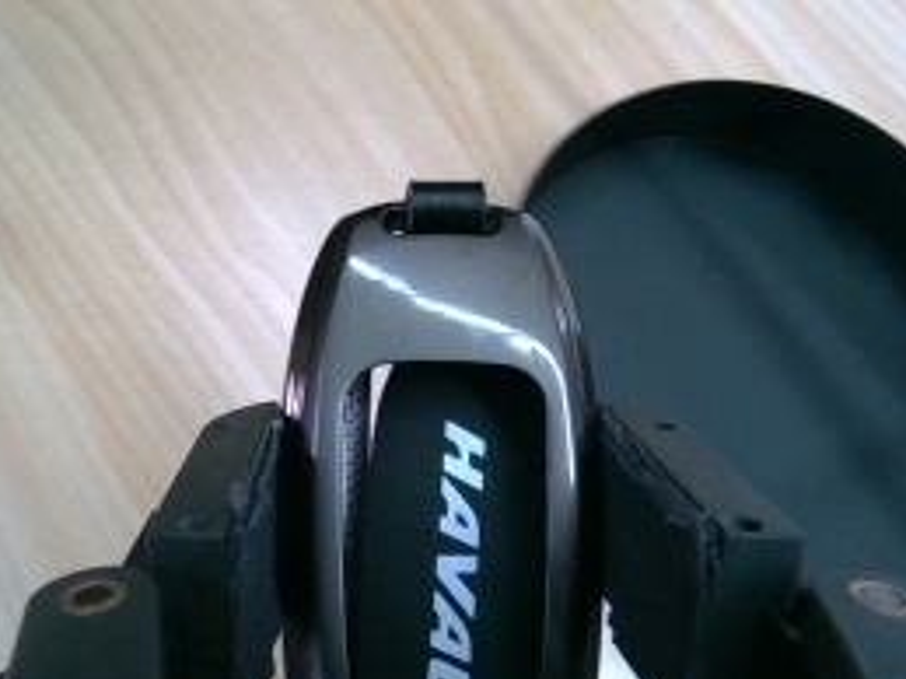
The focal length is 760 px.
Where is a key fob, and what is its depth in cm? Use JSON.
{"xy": [439, 565], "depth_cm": 8.5}
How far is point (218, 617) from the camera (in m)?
0.070
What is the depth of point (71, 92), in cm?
27.1
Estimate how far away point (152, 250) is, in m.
0.255
